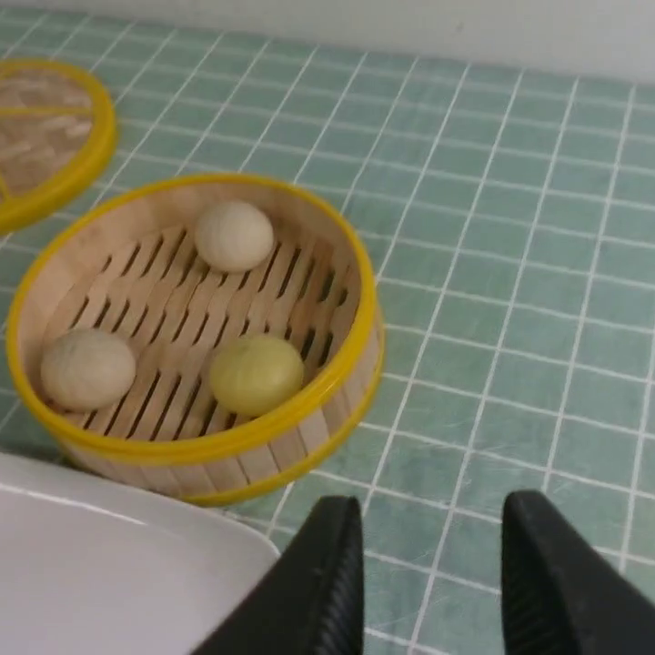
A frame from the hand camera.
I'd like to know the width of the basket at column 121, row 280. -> 21.6 centimeters.
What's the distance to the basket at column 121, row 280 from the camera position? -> 57.4 centimeters.
